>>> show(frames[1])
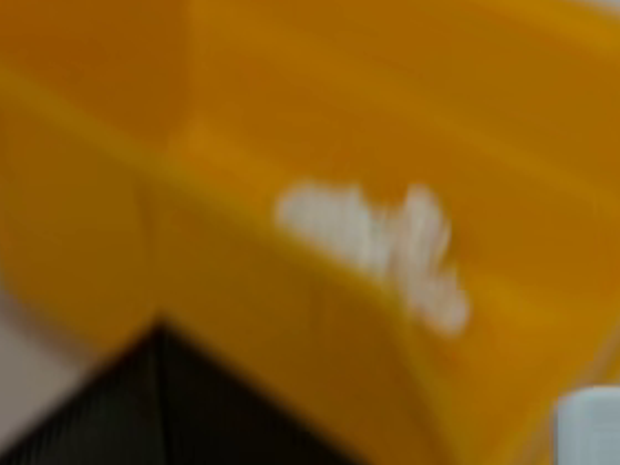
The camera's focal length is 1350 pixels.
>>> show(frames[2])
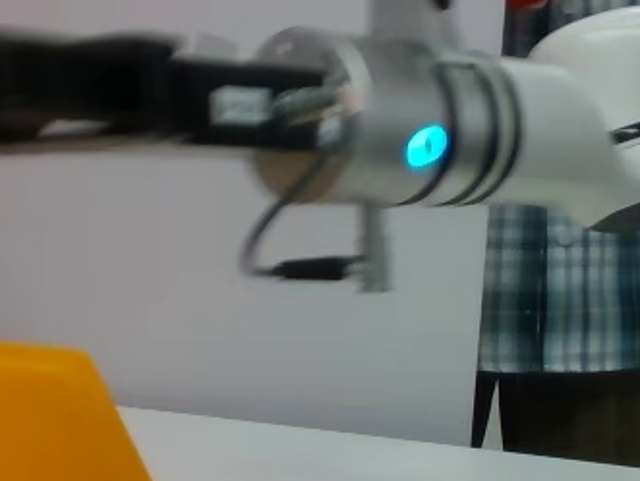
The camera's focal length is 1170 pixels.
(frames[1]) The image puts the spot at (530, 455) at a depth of 378 millimeters.
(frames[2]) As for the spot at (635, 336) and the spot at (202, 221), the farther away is the spot at (635, 336).
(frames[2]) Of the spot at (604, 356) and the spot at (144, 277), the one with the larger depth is the spot at (604, 356).
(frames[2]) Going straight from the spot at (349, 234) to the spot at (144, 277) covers 152 millimeters.
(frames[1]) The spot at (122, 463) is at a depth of 349 millimeters.
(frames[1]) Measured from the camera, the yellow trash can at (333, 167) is 497 millimeters away.
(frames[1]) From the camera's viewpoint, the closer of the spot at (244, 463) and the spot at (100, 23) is the spot at (244, 463).
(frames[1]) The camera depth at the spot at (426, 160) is 469 millimeters.
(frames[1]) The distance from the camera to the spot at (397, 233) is 452 millimeters.
